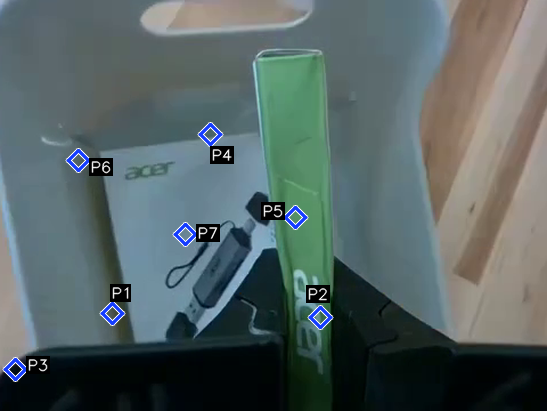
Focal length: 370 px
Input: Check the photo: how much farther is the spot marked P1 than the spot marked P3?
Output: Approximately 12.9 cm.
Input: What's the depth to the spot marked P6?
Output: It's about 15.5 cm away.
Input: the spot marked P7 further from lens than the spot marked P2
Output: yes
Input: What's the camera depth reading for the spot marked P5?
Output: 7.7 cm or so.
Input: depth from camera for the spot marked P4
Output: About 17.7 cm.
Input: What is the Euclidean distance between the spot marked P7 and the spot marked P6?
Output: Close to 5.6 cm.
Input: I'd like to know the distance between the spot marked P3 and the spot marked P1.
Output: They're about 14.1 cm apart.
